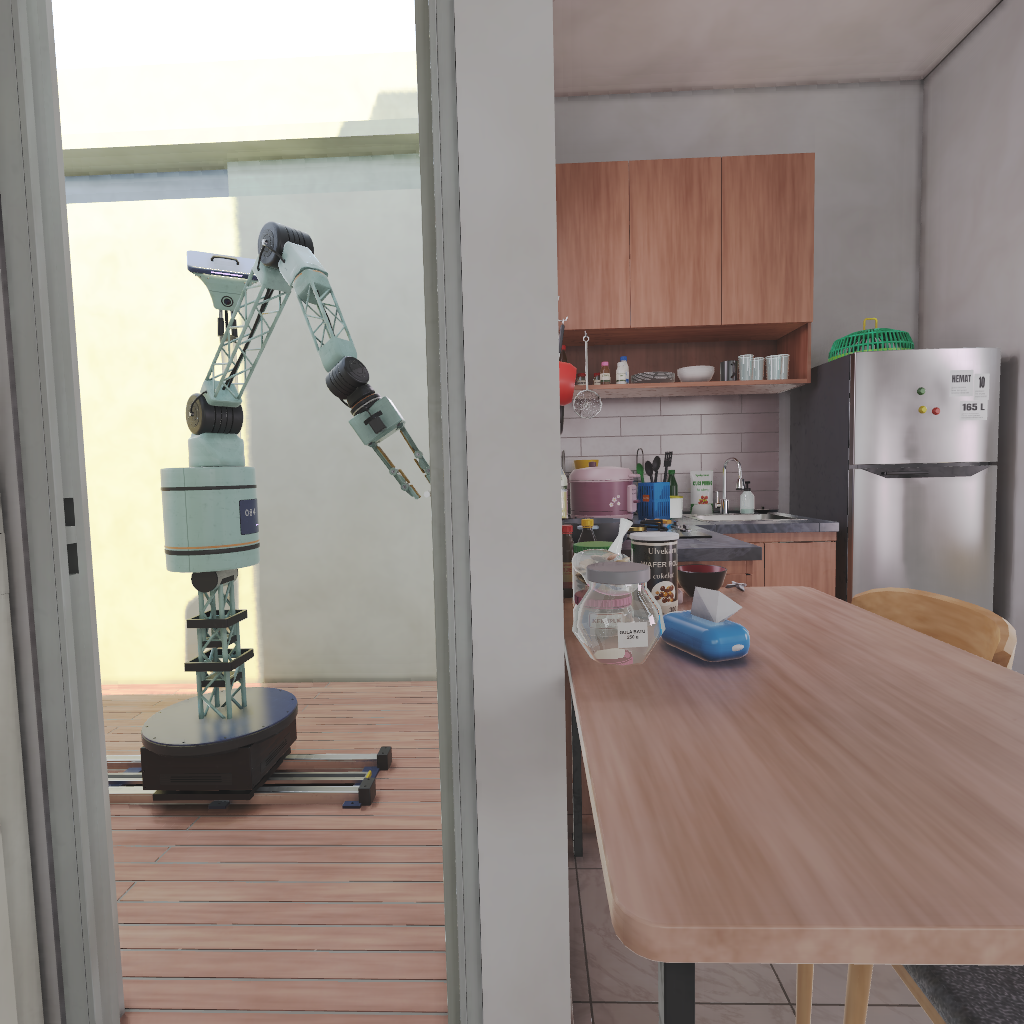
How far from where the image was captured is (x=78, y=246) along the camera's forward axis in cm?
296.0

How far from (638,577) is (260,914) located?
1.31m

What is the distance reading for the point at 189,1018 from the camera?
1.17 m

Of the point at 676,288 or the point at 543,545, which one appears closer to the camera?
the point at 543,545

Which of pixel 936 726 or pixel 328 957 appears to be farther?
pixel 328 957

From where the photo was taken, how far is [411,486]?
1.53 m

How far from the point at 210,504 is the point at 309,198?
185.6 cm

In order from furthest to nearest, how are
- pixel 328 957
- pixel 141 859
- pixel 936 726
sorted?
pixel 141 859
pixel 328 957
pixel 936 726

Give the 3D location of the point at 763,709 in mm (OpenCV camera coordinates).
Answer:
(343, 269, 791)

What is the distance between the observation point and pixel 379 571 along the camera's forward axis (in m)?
3.02

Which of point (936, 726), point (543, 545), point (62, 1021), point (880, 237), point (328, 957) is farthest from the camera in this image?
point (880, 237)

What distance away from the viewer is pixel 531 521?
0.94 meters

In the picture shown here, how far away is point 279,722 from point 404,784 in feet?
1.58

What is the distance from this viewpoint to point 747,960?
420mm

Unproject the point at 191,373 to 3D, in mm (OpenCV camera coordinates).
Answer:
(-1648, -712, 2983)

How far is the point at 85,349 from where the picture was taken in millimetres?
2995

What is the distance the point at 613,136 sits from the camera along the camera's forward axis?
2830 mm

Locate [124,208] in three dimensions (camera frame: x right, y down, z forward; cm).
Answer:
(-196.3, -153.8, 293.9)

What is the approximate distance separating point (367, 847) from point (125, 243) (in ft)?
10.10

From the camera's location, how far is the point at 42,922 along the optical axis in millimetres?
1015

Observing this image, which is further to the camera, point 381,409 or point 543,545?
point 381,409

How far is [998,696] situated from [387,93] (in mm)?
5102

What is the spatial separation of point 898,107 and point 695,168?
118.9cm
